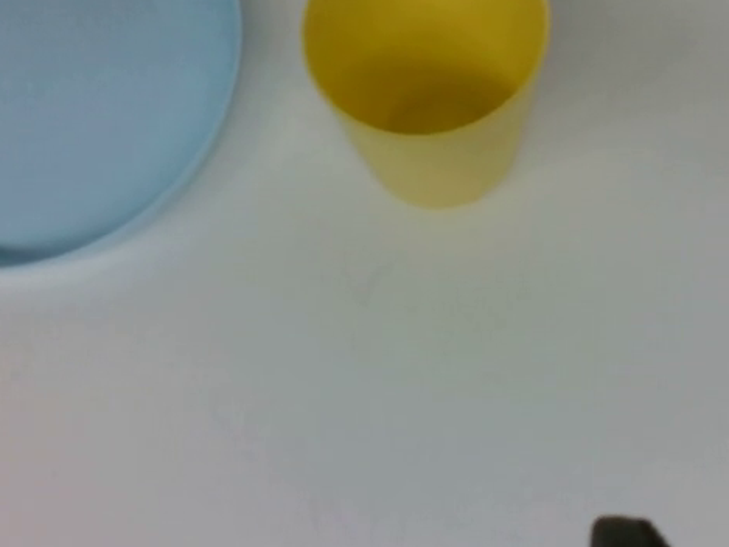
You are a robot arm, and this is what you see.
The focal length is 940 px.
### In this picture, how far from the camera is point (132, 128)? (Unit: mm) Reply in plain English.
Depth: 408 mm.

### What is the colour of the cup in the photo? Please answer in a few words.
Yellow

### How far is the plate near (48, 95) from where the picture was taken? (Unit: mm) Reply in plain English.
I'd estimate 417 mm.

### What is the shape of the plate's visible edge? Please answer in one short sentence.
The plate's visible edge is curved, like part of a circle.

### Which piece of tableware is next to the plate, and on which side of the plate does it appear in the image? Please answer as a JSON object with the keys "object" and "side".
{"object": "cup", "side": "right"}

